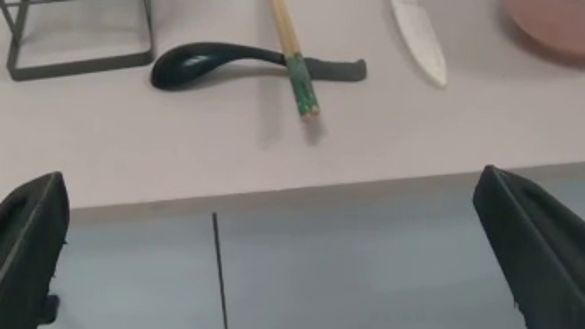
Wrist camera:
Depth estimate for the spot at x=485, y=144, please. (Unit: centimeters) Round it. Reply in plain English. 40 centimetres, roughly.
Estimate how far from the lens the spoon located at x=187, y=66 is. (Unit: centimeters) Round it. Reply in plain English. Close to 42 centimetres.
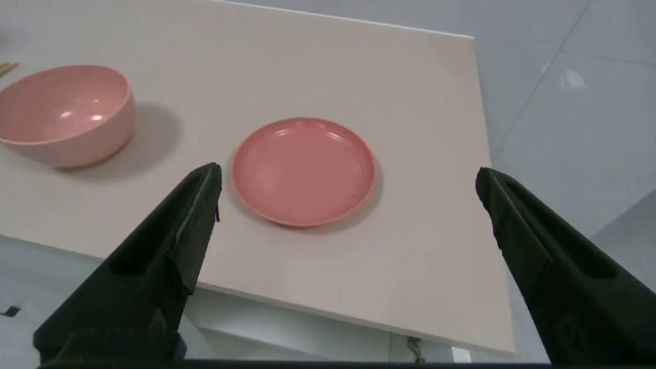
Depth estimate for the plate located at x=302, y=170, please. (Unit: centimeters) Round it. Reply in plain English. 45 centimetres, roughly.
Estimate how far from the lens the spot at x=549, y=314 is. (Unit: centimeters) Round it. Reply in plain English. Close to 9 centimetres.
